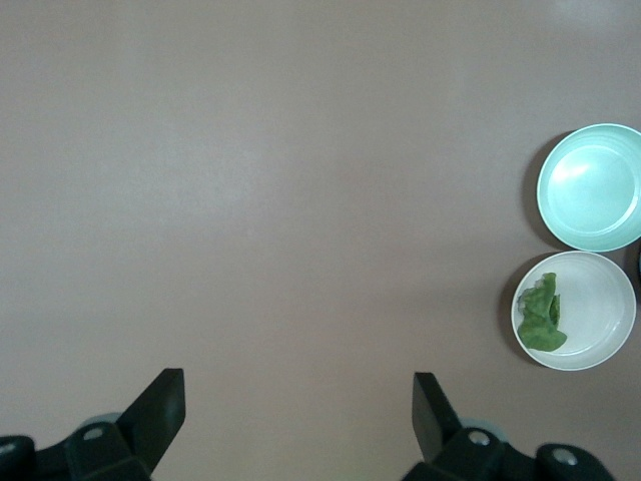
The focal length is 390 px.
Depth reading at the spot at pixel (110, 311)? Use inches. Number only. 26.0
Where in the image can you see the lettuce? (543, 316)
